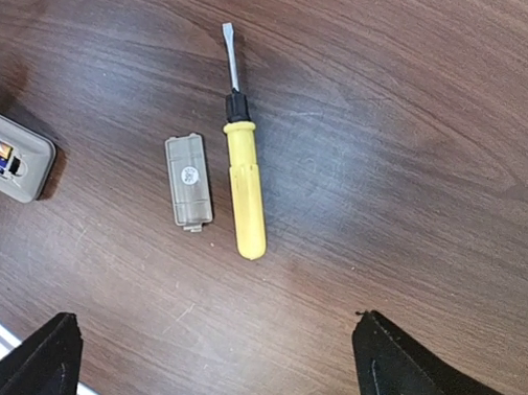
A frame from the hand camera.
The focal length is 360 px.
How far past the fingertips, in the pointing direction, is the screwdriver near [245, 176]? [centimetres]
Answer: 11.9 cm
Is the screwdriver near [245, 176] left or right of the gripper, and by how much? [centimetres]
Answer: Right: 1.7 cm
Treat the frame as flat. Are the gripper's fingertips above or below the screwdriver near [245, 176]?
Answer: Below
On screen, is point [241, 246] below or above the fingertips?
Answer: Above
